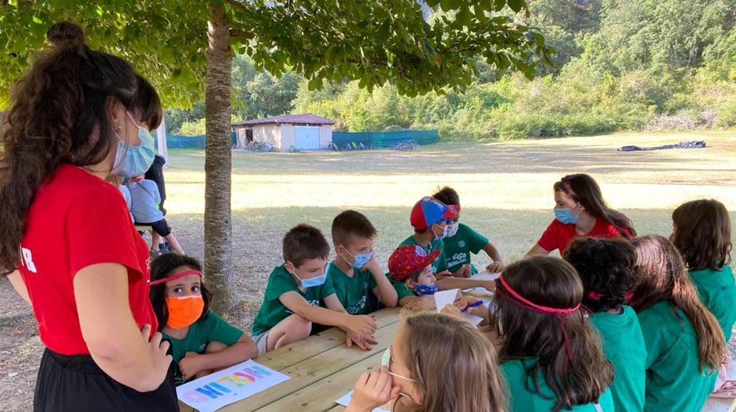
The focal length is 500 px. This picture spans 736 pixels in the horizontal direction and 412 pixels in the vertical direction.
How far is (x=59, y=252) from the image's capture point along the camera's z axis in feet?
3.66

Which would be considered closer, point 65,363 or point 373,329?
point 65,363

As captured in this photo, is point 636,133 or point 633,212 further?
point 636,133

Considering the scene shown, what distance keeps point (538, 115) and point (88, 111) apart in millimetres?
38997

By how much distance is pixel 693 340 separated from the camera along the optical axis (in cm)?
204

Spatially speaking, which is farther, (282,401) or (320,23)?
(320,23)

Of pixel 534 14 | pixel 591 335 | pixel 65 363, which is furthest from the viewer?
pixel 534 14

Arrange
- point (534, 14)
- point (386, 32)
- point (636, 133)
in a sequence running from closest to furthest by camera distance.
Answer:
point (386, 32) → point (636, 133) → point (534, 14)

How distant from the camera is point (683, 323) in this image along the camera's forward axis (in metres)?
2.06

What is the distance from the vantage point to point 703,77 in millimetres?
33406

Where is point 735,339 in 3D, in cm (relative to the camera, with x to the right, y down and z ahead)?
(356, 129, 482)

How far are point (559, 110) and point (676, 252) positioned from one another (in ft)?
127

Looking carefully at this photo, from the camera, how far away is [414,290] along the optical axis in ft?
10.6

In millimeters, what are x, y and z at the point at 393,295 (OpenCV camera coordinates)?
(157, 548, 3045)

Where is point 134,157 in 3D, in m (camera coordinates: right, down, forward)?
(-0.61, -0.13, 1.31)

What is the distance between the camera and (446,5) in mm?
2080

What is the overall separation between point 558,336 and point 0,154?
5.27ft

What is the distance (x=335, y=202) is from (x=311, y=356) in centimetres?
1085

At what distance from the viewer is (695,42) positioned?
113 ft

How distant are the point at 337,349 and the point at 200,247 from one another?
239 inches

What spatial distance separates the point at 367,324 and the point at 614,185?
16032mm

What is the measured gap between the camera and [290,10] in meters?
3.77

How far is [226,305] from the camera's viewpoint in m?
4.50
